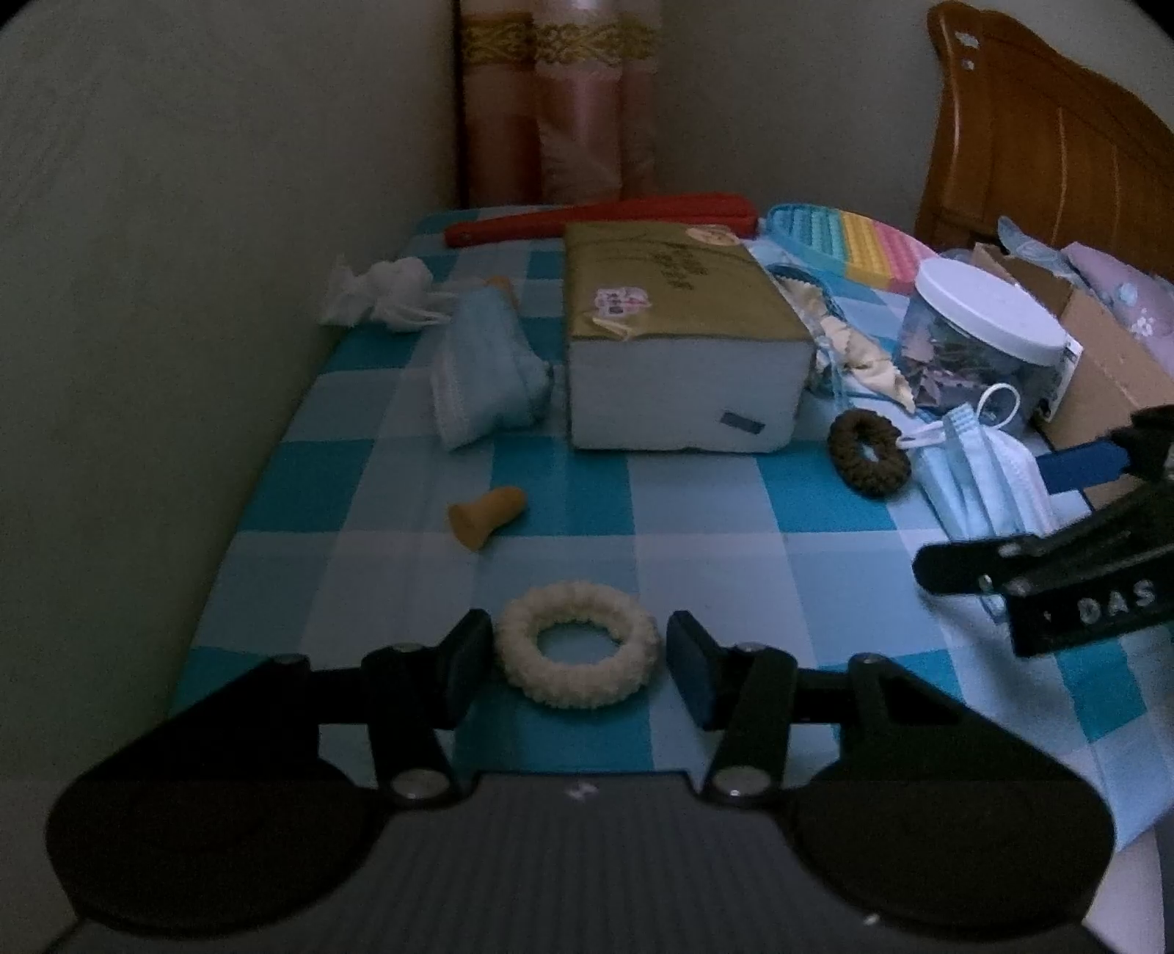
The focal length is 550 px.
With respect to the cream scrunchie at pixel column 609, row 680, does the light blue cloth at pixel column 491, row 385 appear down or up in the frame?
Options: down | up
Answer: up
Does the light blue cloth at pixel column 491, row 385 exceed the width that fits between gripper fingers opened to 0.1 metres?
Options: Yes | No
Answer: No
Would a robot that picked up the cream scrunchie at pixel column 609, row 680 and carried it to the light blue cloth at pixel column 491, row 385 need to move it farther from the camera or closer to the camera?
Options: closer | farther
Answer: farther
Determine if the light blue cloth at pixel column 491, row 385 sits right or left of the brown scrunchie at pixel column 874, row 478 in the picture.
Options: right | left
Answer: left
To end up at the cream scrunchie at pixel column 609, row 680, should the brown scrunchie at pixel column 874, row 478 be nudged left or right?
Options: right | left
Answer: left
